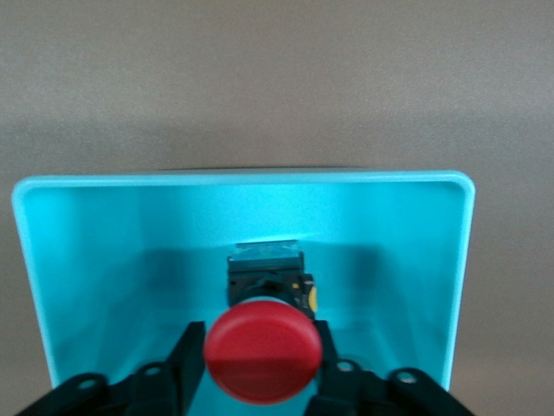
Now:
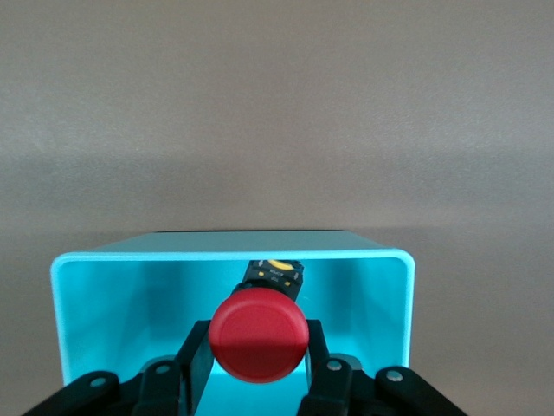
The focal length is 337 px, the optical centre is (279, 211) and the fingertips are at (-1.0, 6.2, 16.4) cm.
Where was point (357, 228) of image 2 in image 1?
[384, 166]
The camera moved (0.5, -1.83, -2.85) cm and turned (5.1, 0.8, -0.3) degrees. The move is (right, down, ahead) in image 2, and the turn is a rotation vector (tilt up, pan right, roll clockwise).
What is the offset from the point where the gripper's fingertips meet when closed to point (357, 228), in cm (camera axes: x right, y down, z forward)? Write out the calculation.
Match in image 1: (384, 166)
Lens distortion: small
Without the rotation = (384, 166) rotated by (-5.1, -0.8, 0.3) degrees = (378, 197)
Shift in y = 197 − 228 = -31 px
Pixels from centre = 197 − 211 = -14 px
Depth = (focal length × move down − pixels from centre × move ahead) / shift = (337 × (-1.83) − (-14) × (-2.85)) / (-31) = (-616.71 − 39.9) / (-31) = -656.61 / (-31) = 21.2 cm
Right of the camera = (x − centre x) × depth / focal length = (357 − 279) × 21.2 / 337 = 4.9 cm
Down from the camera = (y − centre y) × depth / focal length = (228 − 211) × 21.2 / 337 = 1.1 cm
Offset = (right, down, depth) − fingertips = (4.9, 1.1, 21.2) − (-1.0, 6.2, 16.4) = (5.9, -5.1, 4.8) cm
Between the fingers? no
